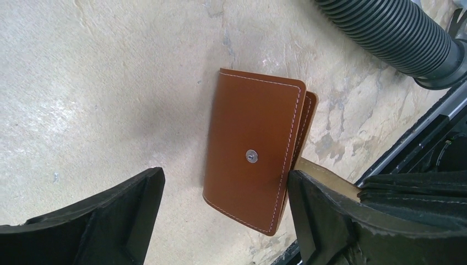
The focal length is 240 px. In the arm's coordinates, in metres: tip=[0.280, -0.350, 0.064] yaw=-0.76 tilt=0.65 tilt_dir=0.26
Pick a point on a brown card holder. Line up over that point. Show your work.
Brown card holder: at (265, 104)
Spot straight below the gripper: (207, 151)
Gap right in the image ≈ 0.028 m
Gap up in the image ≈ 0.042 m
Image right, in the arm's axes = (cos(yaw), sin(yaw)) = (cos(-0.76), sin(-0.76)) = (0.725, -0.689)
Image up, in the arm's axes = (-sin(yaw), cos(yaw)) = (0.689, 0.725)
Move = gap right × image right + gap up × image up = 0.028 × (0.725, -0.689) + 0.042 × (0.689, 0.725) = (0.049, 0.011) m
New position = tip + move = (0.280, -0.350) + (0.049, 0.011) = (0.329, -0.339) m
Distance to move = √(0.049² + 0.011²) = 0.050 m
Already lined up (within 0.02 m)? 0.050 ≥ 0.02, so no
